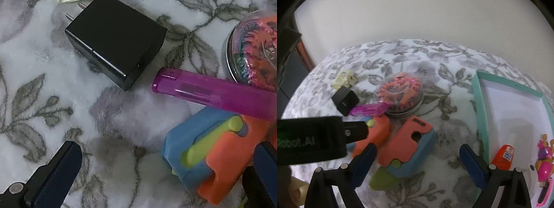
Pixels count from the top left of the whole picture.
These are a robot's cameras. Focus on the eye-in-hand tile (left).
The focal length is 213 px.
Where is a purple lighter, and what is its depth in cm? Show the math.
Location: (212, 93)
Edge pixels: (213, 107), (221, 79)
Size in pixels = sqrt((221 - 213)**2 + (107 - 79)**2) = 29 px
Actual size ~ 1.8 cm
Distance from the camera = focal length * actual size / size in pixels = 213 * 1.8 / 29 = 13.2 cm
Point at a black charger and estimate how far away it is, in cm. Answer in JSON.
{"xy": [115, 41], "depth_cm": 11.6}
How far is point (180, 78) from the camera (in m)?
0.132
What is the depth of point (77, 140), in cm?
12.5
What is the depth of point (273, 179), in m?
0.086
